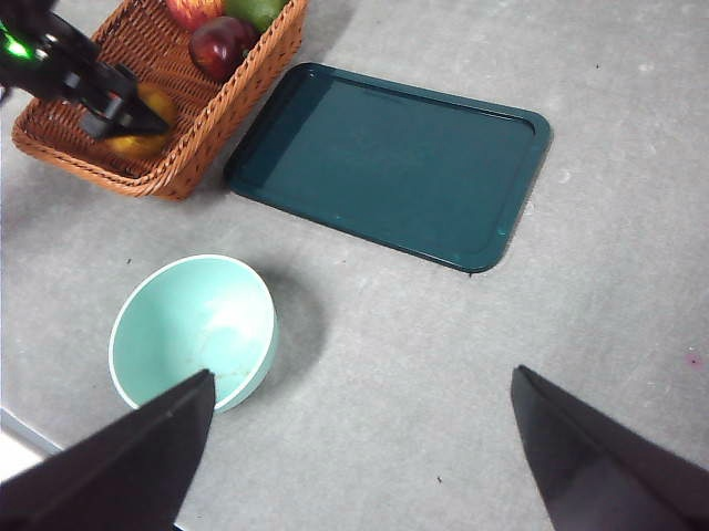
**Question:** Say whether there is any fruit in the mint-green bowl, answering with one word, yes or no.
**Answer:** No

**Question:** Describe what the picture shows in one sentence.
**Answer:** A robotic gripper reaches into a wicker basket of fruit beside a dark tray and an empty mint-green bowl on a grey surface.

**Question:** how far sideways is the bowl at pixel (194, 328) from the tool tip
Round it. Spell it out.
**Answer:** Left fourteen centimetres.

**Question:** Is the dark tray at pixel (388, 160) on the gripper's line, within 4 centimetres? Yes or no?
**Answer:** Yes.

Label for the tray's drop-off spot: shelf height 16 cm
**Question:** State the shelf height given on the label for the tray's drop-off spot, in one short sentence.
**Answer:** The shelf height is 16 cm.

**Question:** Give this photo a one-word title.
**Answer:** Fruit

